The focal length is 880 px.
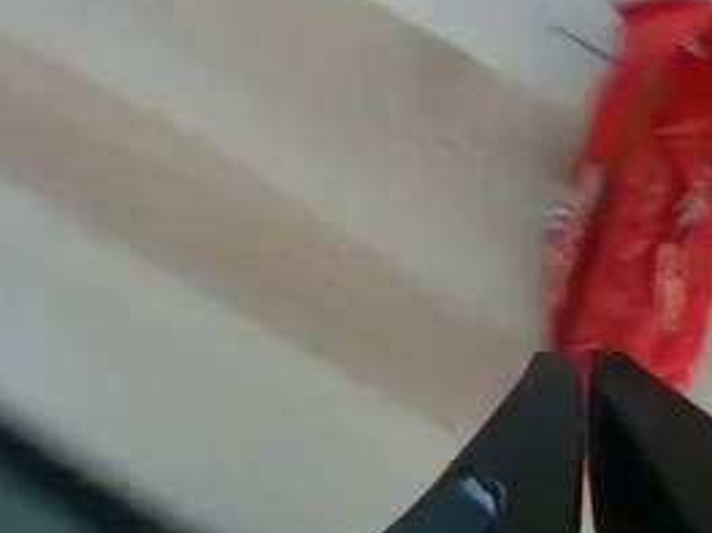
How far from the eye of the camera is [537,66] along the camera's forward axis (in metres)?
0.150

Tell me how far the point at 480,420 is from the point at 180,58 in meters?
0.094

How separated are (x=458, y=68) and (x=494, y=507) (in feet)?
0.346

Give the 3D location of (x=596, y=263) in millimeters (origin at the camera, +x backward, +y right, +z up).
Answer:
(-139, 39, 0)

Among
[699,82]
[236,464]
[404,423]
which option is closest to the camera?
[699,82]

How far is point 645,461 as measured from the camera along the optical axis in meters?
0.075

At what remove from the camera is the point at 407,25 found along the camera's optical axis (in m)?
0.158

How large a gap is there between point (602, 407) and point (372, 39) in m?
0.095

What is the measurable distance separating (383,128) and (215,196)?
4.2cm

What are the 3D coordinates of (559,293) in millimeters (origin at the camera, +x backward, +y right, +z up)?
(-145, 34, -5)

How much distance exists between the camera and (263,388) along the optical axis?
0.201 meters

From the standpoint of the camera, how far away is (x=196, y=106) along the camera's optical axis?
183 millimetres

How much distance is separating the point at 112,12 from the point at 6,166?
48 millimetres

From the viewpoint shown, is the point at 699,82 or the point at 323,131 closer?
the point at 699,82

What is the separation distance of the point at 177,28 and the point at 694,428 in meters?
0.135

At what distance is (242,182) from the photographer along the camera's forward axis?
185 mm

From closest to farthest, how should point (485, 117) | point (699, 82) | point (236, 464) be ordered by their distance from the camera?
point (699, 82) < point (485, 117) < point (236, 464)

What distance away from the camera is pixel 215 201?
189 mm

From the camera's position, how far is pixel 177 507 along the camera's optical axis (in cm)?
22.6

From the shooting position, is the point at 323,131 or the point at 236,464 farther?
the point at 236,464

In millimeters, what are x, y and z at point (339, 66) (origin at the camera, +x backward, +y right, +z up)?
(-166, -2, 37)

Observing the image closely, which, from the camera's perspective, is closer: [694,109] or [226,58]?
[694,109]

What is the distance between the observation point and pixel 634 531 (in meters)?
0.080
